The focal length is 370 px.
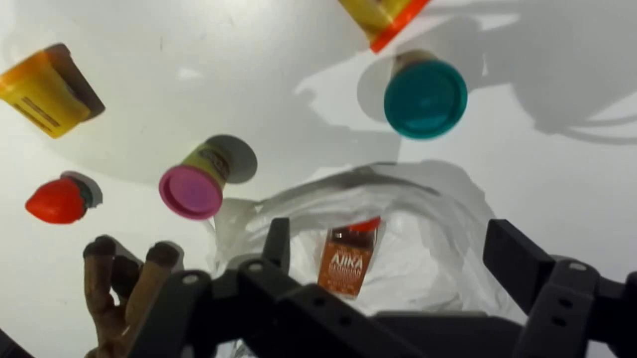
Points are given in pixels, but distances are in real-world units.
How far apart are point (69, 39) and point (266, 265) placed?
0.939 ft

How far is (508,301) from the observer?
349mm

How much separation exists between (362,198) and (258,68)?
0.140 m

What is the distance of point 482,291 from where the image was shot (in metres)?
0.340

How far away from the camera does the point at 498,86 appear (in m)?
0.275

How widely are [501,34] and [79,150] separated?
0.379 m

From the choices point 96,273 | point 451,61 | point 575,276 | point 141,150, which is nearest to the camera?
point 575,276

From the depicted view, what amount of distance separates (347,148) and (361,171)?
0.027m

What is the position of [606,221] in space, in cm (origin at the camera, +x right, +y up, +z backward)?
(26.4, -3.7, -33.6)

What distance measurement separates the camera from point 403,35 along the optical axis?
10.26 inches

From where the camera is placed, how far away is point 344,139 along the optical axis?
1.038ft

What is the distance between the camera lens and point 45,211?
0.345 m

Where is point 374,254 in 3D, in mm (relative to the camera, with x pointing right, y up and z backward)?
(56, -76, -377)

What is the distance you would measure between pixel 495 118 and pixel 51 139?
1.319 feet

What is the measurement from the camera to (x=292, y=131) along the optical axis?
0.317 m

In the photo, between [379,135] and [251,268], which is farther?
[379,135]

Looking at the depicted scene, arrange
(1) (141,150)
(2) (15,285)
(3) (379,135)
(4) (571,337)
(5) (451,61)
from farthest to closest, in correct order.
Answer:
(2) (15,285)
(1) (141,150)
(3) (379,135)
(5) (451,61)
(4) (571,337)

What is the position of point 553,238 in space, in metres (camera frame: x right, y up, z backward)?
(0.227, -0.056, -0.355)

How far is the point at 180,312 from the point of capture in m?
0.094

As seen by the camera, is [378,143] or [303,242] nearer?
[378,143]

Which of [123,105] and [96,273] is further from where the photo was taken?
[96,273]

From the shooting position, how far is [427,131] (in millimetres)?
248

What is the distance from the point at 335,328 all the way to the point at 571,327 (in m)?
0.055
